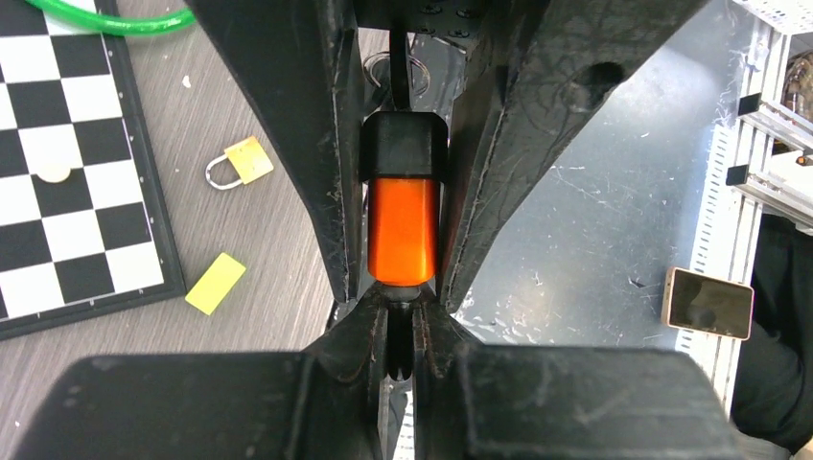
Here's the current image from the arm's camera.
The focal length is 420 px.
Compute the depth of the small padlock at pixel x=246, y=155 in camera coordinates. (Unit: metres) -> Estimated at 0.383m.
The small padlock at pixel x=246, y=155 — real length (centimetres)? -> Roughly 5.8cm at its longest.
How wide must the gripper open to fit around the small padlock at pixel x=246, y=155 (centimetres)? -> It's about 3.7cm across.
